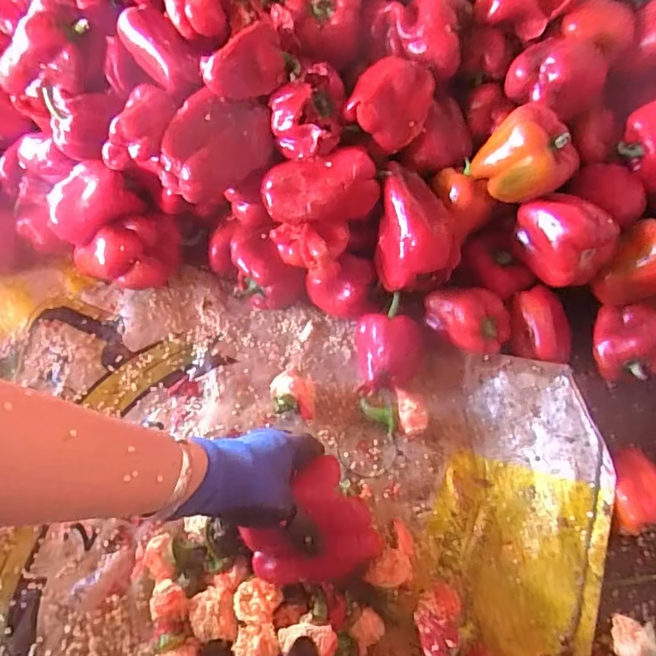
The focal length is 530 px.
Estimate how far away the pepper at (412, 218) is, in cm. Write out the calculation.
Edges: (403, 168), (390, 292)
True size ≈ 13.5 cm
Size in pixels = √((403 - 390)² + (292 - 168)²) = 125 px
Distance from the camera = focal length · true size / size in pixels = 530 · 13.5 / 125 = 57.2 cm
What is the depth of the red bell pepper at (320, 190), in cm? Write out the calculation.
Edges: (264, 203), (376, 176)
True size ≈ 12.4 cm
Size in pixels = √((376 - 264)² + (203 - 176)²) = 115 px
Distance from the camera = focal length · true size / size in pixels = 530 · 12.4 / 115 = 57.1 cm
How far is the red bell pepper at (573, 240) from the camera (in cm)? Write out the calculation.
Edges: (513, 234), (620, 234)
True size ≈ 11.0 cm
Size in pixels = 620 - 513 = 107 px
Distance from the camera = focal length · true size / size in pixels = 530 · 11.0 / 107 = 54.5 cm
